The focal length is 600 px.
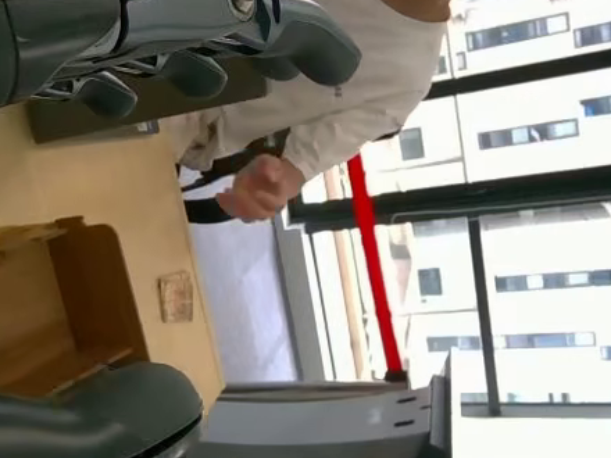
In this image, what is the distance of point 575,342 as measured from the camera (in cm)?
322.5

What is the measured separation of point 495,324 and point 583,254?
1.714ft

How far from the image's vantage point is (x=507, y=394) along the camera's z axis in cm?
332.5

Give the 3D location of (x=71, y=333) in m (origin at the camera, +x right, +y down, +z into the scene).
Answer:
(-0.185, 0.083, 0.451)

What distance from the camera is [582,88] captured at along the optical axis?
2701 millimetres

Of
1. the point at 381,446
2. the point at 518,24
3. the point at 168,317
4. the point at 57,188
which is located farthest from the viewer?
the point at 518,24

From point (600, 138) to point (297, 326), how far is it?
1.54m

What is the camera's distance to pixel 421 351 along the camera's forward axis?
333.8 centimetres

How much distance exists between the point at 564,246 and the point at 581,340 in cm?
50.7

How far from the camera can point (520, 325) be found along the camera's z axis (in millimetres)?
3223

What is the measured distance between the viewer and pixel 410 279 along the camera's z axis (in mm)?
3219

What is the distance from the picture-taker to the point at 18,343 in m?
0.41

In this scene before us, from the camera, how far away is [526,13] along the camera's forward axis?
110.79 inches

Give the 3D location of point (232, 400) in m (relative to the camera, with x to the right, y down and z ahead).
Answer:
(-0.195, 0.449, 1.564)

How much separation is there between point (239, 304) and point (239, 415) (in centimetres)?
85.4

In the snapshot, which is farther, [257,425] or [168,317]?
[257,425]

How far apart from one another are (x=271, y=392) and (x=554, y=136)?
1844 mm

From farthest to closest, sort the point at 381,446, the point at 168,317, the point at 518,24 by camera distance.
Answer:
1. the point at 518,24
2. the point at 381,446
3. the point at 168,317

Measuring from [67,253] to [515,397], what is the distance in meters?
3.27

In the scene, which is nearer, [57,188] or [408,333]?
[57,188]

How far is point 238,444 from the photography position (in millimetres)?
1367

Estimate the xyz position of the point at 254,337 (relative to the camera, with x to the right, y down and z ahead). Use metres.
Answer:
(-0.213, 0.441, 2.435)

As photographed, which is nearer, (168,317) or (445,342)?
(168,317)
